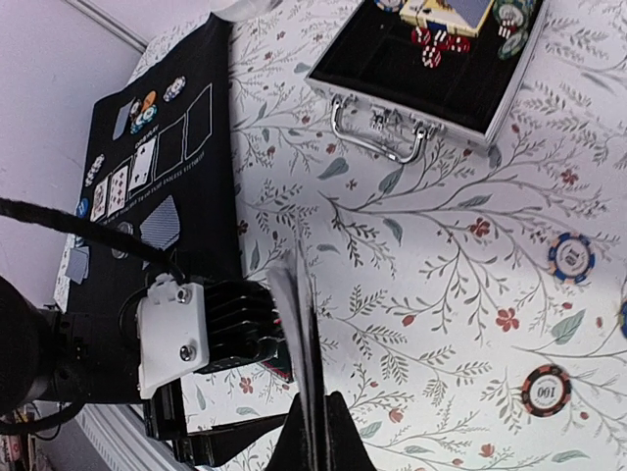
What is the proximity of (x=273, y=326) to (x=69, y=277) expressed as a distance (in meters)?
0.648

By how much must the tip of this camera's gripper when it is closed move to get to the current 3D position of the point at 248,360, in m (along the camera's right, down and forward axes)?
(-0.028, -0.001, 0.033)

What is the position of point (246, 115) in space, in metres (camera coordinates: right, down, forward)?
(-0.090, -0.154, 0.412)

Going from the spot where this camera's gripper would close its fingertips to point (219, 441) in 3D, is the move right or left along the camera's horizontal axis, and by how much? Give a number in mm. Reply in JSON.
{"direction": "left", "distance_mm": 55}

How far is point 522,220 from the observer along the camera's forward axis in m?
0.228

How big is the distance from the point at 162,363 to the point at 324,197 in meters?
0.223

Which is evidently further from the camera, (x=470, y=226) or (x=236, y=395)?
(x=236, y=395)

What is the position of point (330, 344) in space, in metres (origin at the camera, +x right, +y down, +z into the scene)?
(0.014, 0.097, 0.281)

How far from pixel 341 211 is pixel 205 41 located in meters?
0.427

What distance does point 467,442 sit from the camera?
204 millimetres

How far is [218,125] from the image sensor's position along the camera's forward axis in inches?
16.07

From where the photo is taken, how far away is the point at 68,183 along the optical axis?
0.671 m

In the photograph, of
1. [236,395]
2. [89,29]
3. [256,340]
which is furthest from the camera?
[89,29]

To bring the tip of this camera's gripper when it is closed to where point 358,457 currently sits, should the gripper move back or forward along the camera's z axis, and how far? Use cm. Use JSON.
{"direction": "back", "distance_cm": 3.4}

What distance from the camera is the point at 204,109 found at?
1.417ft

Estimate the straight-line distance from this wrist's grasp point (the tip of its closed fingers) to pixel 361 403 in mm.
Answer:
188

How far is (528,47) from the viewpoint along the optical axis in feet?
0.737

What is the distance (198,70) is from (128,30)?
440 mm

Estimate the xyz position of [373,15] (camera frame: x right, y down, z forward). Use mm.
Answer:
(68, -253, 328)

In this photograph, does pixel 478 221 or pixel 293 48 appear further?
pixel 293 48

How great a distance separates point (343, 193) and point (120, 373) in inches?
9.39

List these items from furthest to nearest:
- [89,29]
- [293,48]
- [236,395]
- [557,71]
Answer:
[89,29], [293,48], [236,395], [557,71]

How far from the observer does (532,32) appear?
0.221m

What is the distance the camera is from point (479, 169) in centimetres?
25.5

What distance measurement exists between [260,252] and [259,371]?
121 millimetres

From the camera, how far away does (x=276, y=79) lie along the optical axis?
403mm
